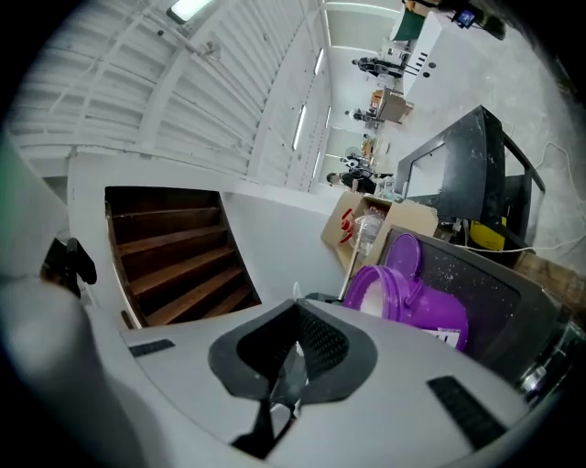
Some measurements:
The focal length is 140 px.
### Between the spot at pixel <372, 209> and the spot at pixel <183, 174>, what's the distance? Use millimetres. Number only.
1653

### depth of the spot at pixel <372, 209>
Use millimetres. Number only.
1026

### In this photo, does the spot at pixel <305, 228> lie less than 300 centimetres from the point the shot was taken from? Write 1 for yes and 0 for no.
1

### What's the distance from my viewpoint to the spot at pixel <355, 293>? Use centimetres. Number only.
24.0

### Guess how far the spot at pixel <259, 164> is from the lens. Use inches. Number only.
84.1

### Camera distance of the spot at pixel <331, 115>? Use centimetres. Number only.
407.7

